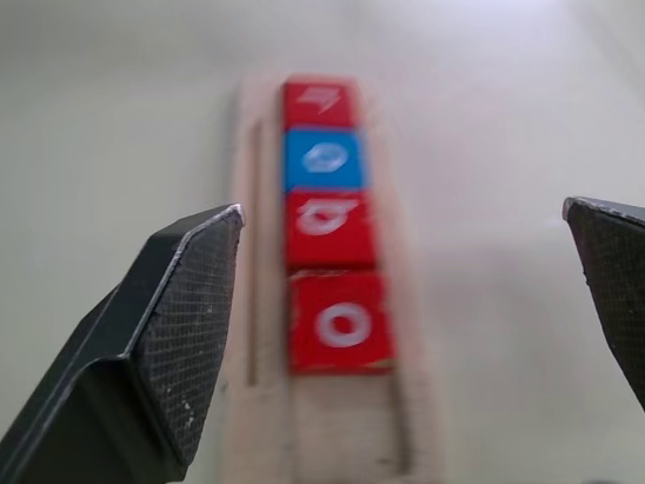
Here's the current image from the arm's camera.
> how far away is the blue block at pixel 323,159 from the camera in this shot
Its depth is about 18.7 cm.
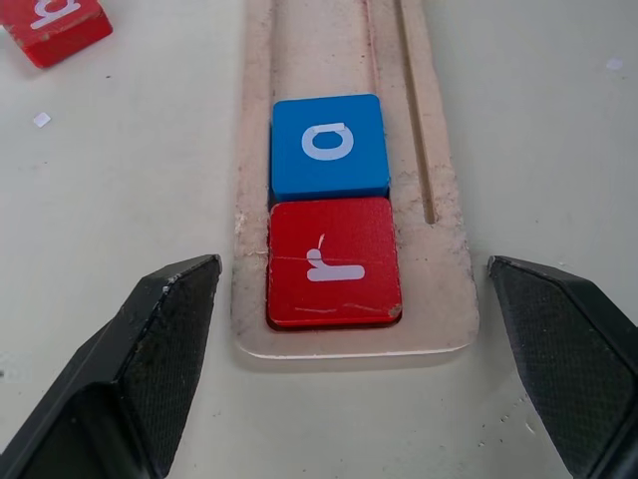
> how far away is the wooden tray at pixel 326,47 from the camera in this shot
Its depth is about 12.7 cm.
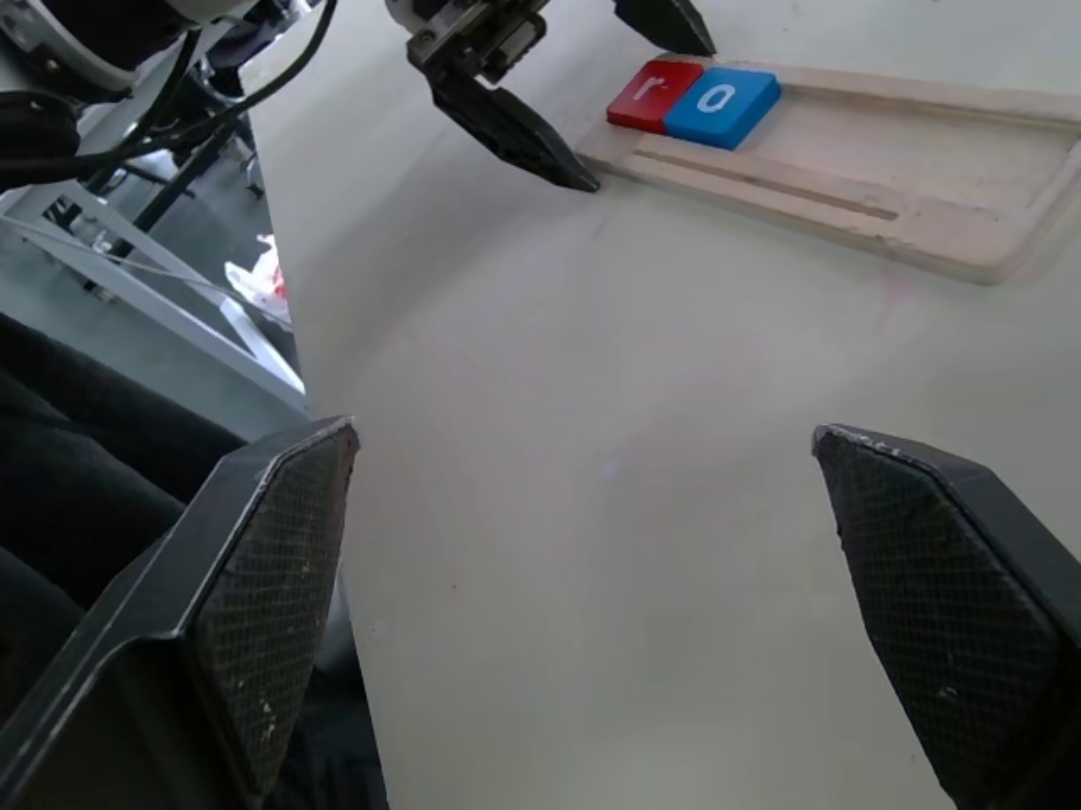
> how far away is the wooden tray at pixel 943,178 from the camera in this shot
Its depth is about 18.4 cm.
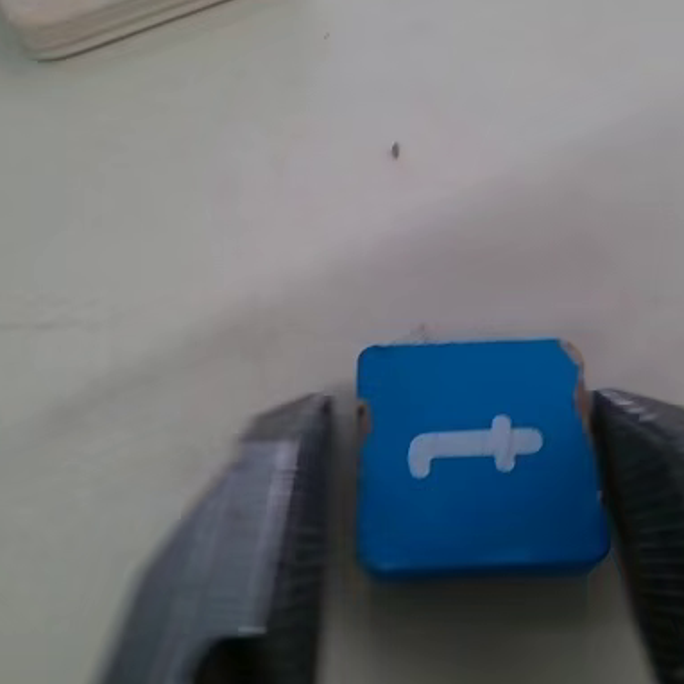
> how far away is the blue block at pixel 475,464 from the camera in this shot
Its depth is about 9.1 cm.
